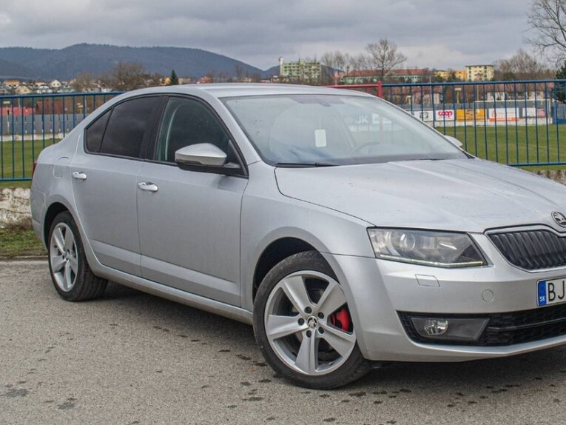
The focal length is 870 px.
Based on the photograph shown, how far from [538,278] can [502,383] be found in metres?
0.70

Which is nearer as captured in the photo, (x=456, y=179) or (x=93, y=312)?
(x=456, y=179)

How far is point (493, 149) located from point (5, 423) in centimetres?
927

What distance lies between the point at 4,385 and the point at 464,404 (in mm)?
2353

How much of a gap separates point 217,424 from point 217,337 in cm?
165

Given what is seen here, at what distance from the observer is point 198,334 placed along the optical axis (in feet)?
18.4

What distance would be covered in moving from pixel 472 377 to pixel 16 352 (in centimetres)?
269

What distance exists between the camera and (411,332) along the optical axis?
392 centimetres

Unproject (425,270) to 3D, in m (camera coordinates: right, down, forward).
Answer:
(0.64, 0.26, 3.85)

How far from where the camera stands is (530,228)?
3985 mm

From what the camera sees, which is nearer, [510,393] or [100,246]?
[510,393]

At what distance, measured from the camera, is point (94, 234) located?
615 cm

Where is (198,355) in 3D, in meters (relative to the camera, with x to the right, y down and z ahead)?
(-0.49, 0.83, 5.07)

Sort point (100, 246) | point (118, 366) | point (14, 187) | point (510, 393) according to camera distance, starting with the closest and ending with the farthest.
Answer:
point (510, 393), point (118, 366), point (100, 246), point (14, 187)

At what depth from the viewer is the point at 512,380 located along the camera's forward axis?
4341mm

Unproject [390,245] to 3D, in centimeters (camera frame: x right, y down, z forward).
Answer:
(49, 15, 394)

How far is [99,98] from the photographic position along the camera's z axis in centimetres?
1174

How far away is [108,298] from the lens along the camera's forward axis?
679cm

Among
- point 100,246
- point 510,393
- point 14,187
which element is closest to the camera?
point 510,393

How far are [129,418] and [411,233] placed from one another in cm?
153

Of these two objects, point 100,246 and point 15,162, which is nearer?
point 100,246

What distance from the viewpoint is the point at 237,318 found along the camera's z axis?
491 cm

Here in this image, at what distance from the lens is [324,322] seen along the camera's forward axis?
13.8 feet
